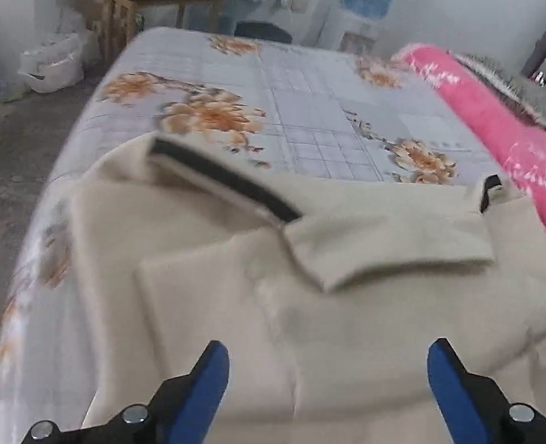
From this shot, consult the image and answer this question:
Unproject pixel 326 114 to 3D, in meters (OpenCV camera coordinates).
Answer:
(0.068, -0.146, 0.449)

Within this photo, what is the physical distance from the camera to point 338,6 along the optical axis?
167.2cm

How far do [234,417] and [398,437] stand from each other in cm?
10.1

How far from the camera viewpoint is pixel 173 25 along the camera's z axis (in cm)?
157.5

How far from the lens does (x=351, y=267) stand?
0.23 meters

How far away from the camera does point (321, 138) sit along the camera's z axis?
40.1 centimetres

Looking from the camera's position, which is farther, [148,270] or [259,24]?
[259,24]

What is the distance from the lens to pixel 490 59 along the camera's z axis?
2.436ft

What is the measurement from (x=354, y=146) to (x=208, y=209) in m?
0.23

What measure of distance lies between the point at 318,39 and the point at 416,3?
631mm

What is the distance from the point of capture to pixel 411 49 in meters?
0.83

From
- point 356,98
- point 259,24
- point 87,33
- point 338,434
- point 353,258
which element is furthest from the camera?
point 259,24

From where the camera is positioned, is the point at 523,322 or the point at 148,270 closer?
the point at 148,270

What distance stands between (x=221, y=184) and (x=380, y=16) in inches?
73.06

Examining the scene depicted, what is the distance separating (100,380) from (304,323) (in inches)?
4.85

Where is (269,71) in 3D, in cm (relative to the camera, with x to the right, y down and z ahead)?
(-1.3, -23.6, 51.0)

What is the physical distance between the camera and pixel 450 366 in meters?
0.09

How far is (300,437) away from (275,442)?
0.046 ft

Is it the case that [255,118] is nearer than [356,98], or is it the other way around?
[255,118]

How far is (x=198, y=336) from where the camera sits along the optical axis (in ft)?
0.60

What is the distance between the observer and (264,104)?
0.43m

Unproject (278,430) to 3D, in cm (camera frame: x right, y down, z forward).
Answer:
(0.0, 10.8, 16.0)

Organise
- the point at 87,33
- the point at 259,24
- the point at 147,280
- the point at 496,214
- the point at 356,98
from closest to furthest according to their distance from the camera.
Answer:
the point at 147,280 → the point at 496,214 → the point at 356,98 → the point at 87,33 → the point at 259,24
